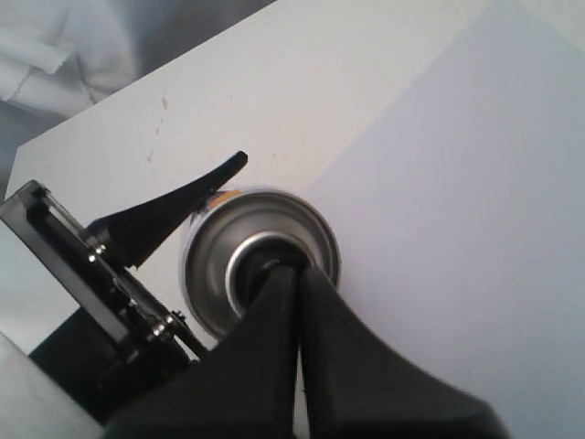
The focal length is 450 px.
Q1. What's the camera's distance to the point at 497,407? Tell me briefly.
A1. Looks like 0.203 m.

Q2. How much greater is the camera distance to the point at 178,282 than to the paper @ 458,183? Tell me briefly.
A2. by 0.147 m

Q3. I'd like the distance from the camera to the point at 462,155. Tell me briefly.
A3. 0.242 m, roughly.

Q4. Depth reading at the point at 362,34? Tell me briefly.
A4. Roughly 0.311 m from the viewpoint.

